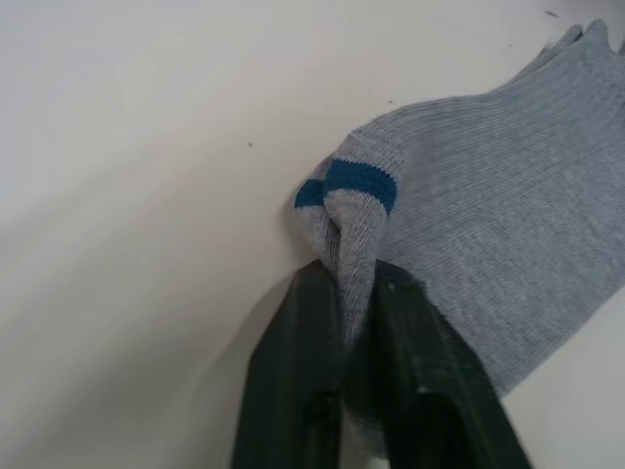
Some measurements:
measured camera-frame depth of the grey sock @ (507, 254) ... 11 centimetres.
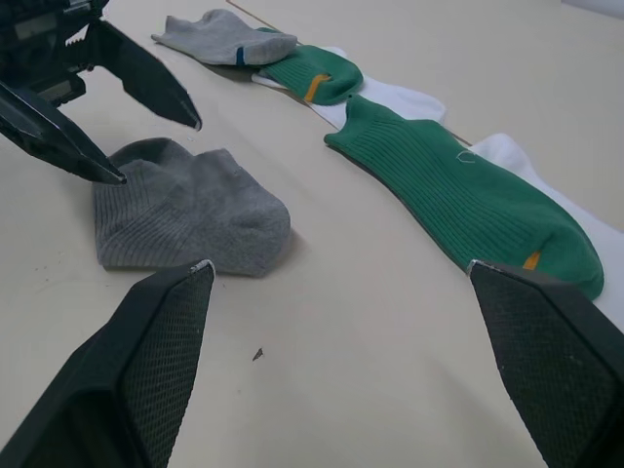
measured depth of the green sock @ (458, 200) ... 23 centimetres.
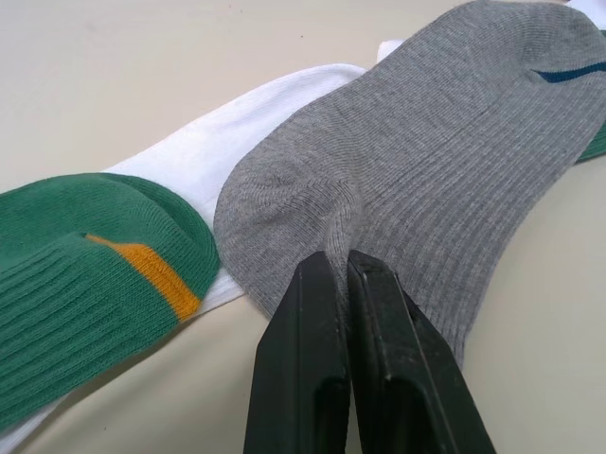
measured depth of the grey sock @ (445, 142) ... 13 centimetres.
